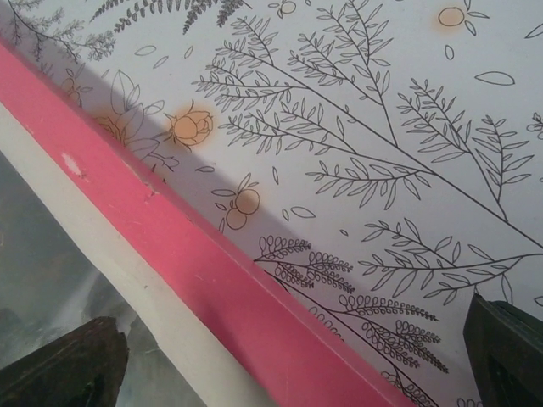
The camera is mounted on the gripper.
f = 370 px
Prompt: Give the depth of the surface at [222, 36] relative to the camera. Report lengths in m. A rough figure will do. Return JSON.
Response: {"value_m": 0.16}

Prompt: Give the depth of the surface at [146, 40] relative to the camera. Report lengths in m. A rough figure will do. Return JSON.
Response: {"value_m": 0.18}

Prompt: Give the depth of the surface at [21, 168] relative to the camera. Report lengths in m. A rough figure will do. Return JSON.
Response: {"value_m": 0.17}

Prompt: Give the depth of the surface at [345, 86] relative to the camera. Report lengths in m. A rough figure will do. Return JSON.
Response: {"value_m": 0.13}

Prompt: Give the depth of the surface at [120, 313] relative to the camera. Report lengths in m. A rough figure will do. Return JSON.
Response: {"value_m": 0.13}

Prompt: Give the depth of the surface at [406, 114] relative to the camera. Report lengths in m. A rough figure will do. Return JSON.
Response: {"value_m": 0.12}

